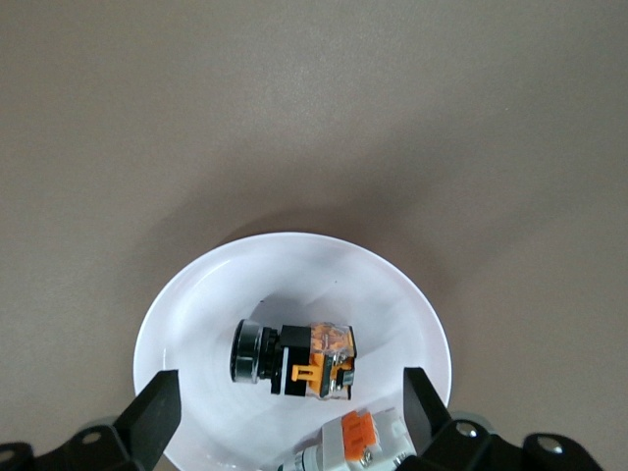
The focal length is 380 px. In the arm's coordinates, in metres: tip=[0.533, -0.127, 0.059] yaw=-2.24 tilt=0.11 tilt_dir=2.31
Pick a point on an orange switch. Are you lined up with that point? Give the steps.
Orange switch: pixel (293, 357)
Spot straight below the gripper: (299, 308)
Error right in the picture ≈ -0.002 m
Error up in the picture ≈ -0.014 m
Picture right, in the arm's axes = (cos(yaw), sin(yaw)) = (cos(-2.24), sin(-2.24)) = (-0.620, -0.784)
Picture up, in the arm's axes = (-sin(yaw), cos(yaw)) = (0.784, -0.620)
Move = error right × picture right + error up × picture up = -0.002 × (-0.620, -0.784) + (-0.014) × (0.784, -0.620) = (-0.010, 0.010) m
Target = tip + move = (0.533, -0.127) + (-0.010, 0.010) = (0.523, -0.117) m
Distance to move = √((-0.010)² + 0.010²) = 0.014 m
Lined up (within 0.02 m)? 0.014 < 0.02, so yes
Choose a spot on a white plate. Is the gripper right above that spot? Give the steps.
White plate: pixel (293, 279)
Spot straight below the gripper: (299, 308)
Error right in the picture ≈ -0.003 m
Error up in the picture ≈ 0.021 m
Picture right, in the arm's axes = (cos(yaw), sin(yaw)) = (cos(-2.24), sin(-2.24)) = (-0.620, -0.784)
Picture up, in the arm's axes = (-sin(yaw), cos(yaw)) = (0.784, -0.620)
Move = error right × picture right + error up × picture up = -0.003 × (-0.620, -0.784) + 0.021 × (0.784, -0.620) = (0.018, -0.011) m
Target = tip + move = (0.533, -0.127) + (0.018, -0.011) = (0.551, -0.138) m
Distance to move = √(0.018² + (-0.011)²) = 0.021 m
Lined up (within 0.02 m)? 0.021 ≥ 0.02, so no
